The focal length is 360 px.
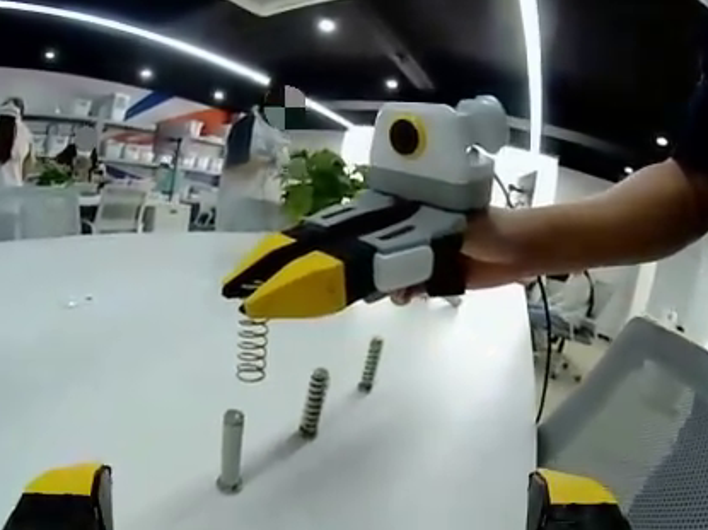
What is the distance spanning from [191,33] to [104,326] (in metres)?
4.709

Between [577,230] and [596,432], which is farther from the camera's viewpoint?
[596,432]

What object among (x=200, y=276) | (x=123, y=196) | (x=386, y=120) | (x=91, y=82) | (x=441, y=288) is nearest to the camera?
(x=386, y=120)

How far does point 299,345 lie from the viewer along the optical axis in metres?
0.440

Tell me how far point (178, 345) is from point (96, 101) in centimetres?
543.1

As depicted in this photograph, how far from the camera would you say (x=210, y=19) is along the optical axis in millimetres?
3259

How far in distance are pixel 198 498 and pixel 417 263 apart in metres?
0.186

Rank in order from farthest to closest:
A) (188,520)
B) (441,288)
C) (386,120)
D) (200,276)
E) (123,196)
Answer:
(123,196)
(200,276)
(441,288)
(386,120)
(188,520)

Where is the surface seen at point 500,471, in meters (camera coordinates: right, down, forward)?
(0.127, 0.168, 0.249)

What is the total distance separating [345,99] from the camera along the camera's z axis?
543.1cm

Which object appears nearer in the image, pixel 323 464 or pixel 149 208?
pixel 323 464

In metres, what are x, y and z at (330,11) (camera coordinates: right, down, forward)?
(-0.193, -2.693, 3.100)

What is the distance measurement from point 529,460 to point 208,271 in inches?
26.80

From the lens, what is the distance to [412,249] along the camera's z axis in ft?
0.601

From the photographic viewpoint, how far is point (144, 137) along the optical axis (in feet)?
14.570

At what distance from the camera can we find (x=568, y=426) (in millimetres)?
311

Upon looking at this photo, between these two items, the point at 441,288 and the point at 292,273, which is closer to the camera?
the point at 292,273

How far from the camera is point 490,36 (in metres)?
2.948

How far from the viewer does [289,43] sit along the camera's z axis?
152.14 inches

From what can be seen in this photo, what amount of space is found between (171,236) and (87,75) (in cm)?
465.6

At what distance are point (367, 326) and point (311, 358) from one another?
0.608ft

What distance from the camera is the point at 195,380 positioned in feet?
0.980

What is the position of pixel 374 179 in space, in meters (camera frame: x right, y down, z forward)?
(0.014, -0.059, 0.245)
